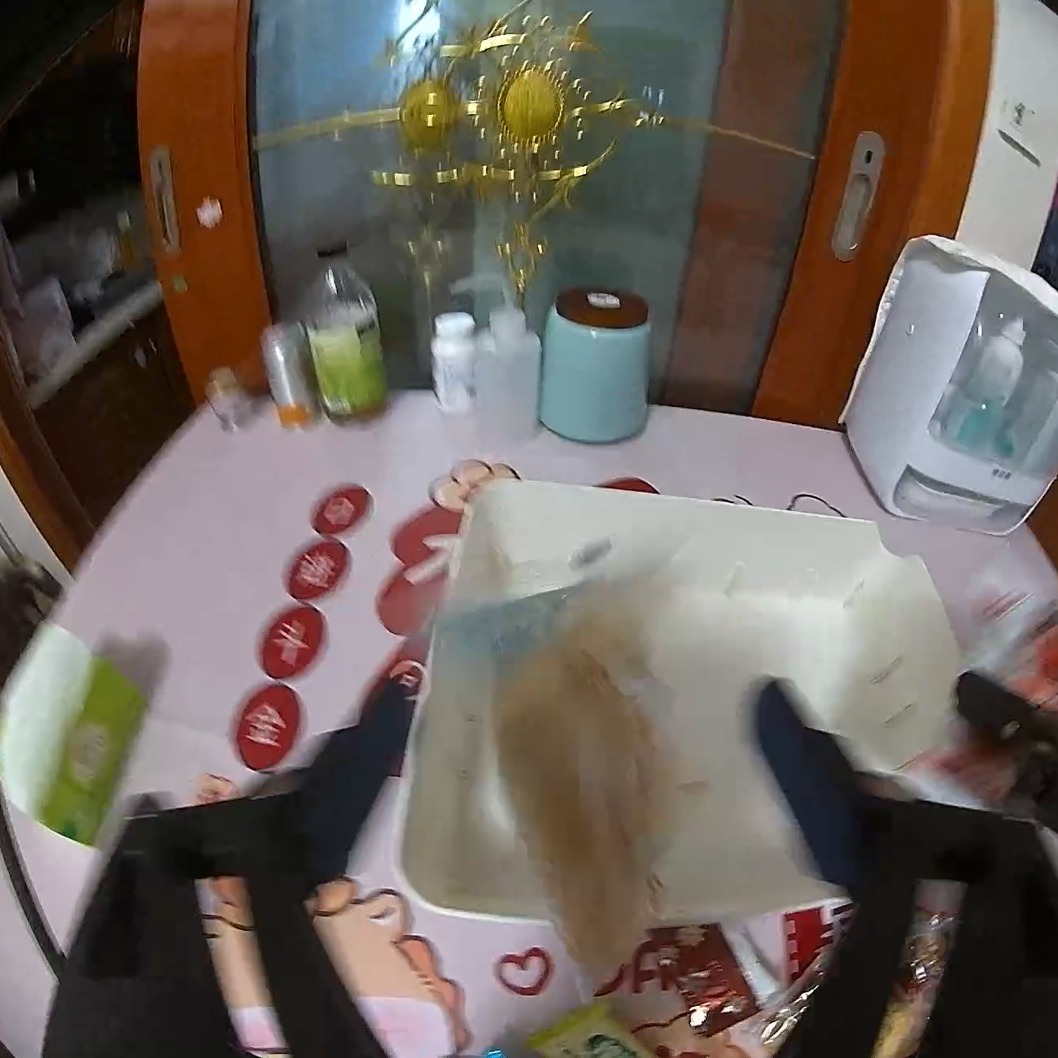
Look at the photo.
depth reading for the white appliance near (979, 380) (mm)	349
the white appliance near (979, 380) / the teal canister near (600, 332) distance (mm)	378
breadth of the teal canister (mm)	99
distance from camera to the white tray (mm)	370
